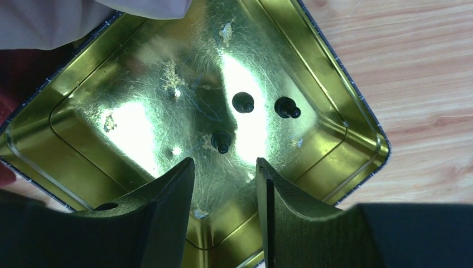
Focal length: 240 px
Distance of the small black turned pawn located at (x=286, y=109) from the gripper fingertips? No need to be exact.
0.06m
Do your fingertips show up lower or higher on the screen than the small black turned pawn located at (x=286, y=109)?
lower
